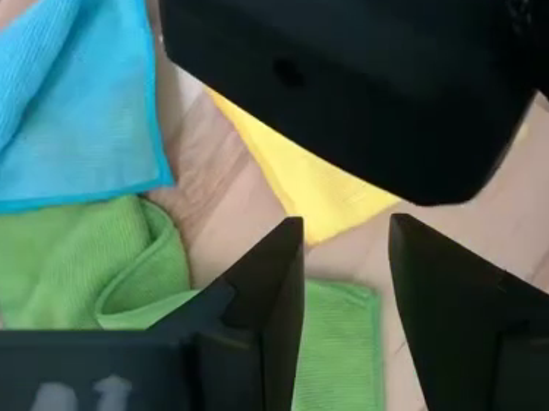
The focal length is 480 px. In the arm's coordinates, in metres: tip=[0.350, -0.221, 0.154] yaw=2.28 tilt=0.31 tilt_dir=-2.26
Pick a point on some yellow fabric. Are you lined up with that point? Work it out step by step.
Yellow fabric: at (322, 195)
Spot straight below the gripper: (335, 176)
Gap right in the image ≈ -0.007 m
Gap up in the image ≈ -0.010 m
Image right, in the arm's axes = (cos(yaw), sin(yaw)) = (cos(2.28), sin(2.28)) = (-0.651, 0.759)
Image up, in the arm's axes = (-sin(yaw), cos(yaw)) = (-0.759, -0.651)
Move = gap right * image right + gap up * image up = -0.007 * (-0.651, 0.759) + (-0.010) * (-0.759, -0.651) = (0.012, 0.001) m
Target = tip + move = (0.350, -0.221) + (0.012, 0.001) = (0.362, -0.220) m
Distance to move = sqrt(0.012^2 + 0.001^2) = 0.012 m
Lined up (within 0.02 m)? 0.012 < 0.02, so yes
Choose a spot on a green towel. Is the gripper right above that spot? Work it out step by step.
Green towel: at (82, 264)
Spot straight below the gripper: (335, 176)
Gap right in the image ≈ -0.139 m
Gap up in the image ≈ -0.047 m
Image right, in the arm's axes = (cos(yaw), sin(yaw)) = (cos(2.28), sin(2.28)) = (-0.651, 0.759)
Image up, in the arm's axes = (-sin(yaw), cos(yaw)) = (-0.759, -0.651)
Move = gap right * image right + gap up * image up = -0.139 * (-0.651, 0.759) + (-0.047) * (-0.759, -0.651) = (0.126, -0.075) m
Target = tip + move = (0.350, -0.221) + (0.126, -0.075) = (0.476, -0.296) m
Distance to move = sqrt(0.126^2 + (-0.075)^2) = 0.147 m
Lined up (within 0.02 m)? 0.147 >= 0.02, so no
